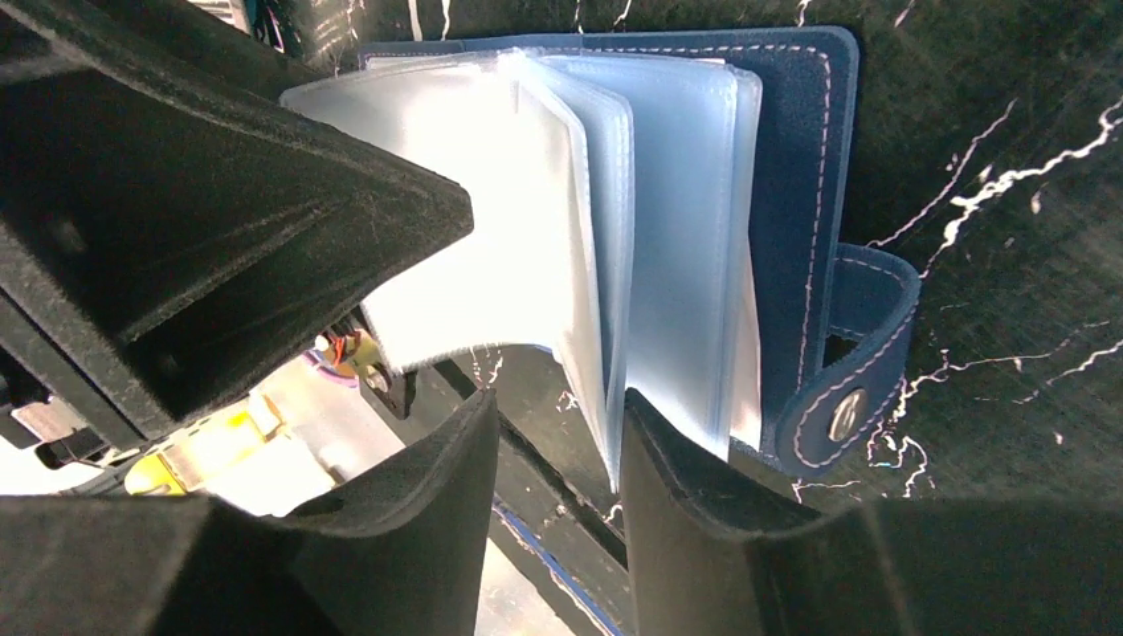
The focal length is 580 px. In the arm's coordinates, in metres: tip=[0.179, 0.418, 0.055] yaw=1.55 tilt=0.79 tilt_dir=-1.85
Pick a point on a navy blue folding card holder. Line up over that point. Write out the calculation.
Navy blue folding card holder: at (840, 290)
Where the gripper would land: (644, 328)
Offset right in the image ~ 0.048 m
Offset up in the image ~ 0.042 m
Image right, in the arm's axes = (cos(yaw), sin(yaw)) = (cos(1.55), sin(1.55)) = (0.021, 1.000)
Image up, in the arm's axes = (-sin(yaw), cos(yaw)) = (-1.000, 0.021)
Move = offset right * image right + offset up * image up = 0.048 * (0.021, 1.000) + 0.042 * (-1.000, 0.021) = (-0.041, 0.049) m
Goal = tip + move = (0.179, 0.418) + (-0.041, 0.049) = (0.138, 0.467) m
Length of the move = sqrt((-0.041)**2 + 0.049**2) = 0.064 m
Lined up before moving (within 0.02 m)? 0.064 >= 0.02, so no
